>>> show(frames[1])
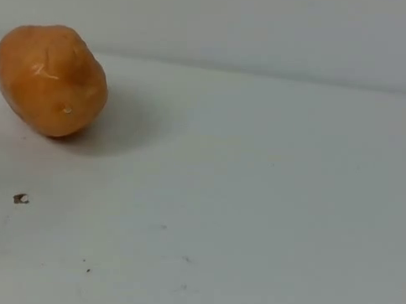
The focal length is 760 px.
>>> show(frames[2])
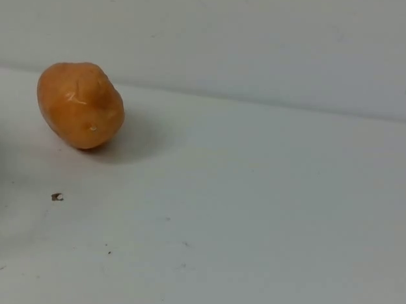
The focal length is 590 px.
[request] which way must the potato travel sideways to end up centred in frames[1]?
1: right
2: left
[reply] 1
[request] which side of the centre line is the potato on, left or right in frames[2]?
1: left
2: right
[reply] 1
